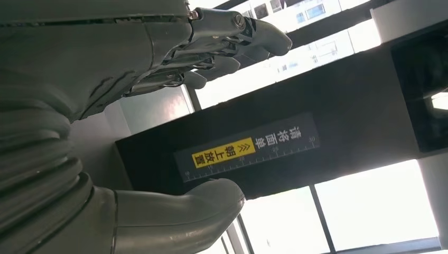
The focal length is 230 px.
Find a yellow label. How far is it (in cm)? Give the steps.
Position in the image: (238, 148)
Opposite edges: (194, 161), (253, 144)
Size in pixels = sqrt((253 - 194)^2 + (161 - 144)^2) = 61 px
Actual size: about 8.5 cm
Distance from the camera = focal length * actual size / size in pixels = 230 * 8.5 / 61 = 32.0 cm
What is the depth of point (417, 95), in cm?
24.1
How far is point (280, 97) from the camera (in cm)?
27.5
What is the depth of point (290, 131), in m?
0.277
